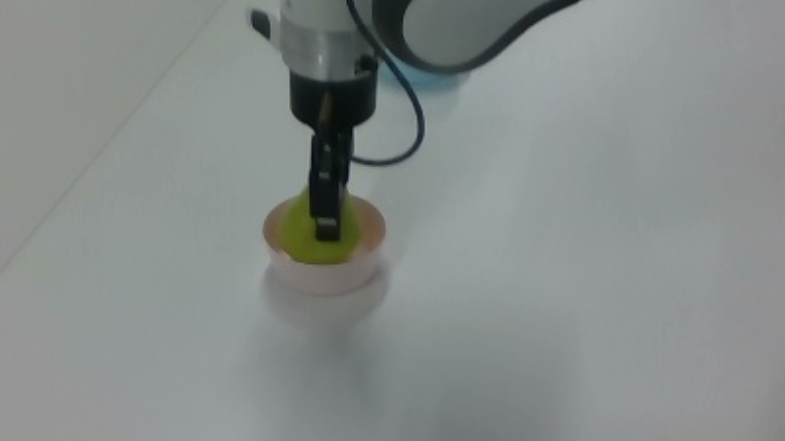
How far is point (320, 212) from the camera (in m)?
1.030
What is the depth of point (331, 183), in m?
0.990
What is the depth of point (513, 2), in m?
0.808
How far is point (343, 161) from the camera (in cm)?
102.9
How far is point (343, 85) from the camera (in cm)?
97.3
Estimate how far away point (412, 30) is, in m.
0.821
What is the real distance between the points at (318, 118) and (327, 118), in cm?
0.9
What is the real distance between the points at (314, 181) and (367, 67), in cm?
10.6
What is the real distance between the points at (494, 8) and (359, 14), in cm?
14.1
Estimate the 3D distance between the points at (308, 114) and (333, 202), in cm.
7.8
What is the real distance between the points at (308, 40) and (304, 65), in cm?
2.5
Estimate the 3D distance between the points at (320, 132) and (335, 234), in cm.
11.5
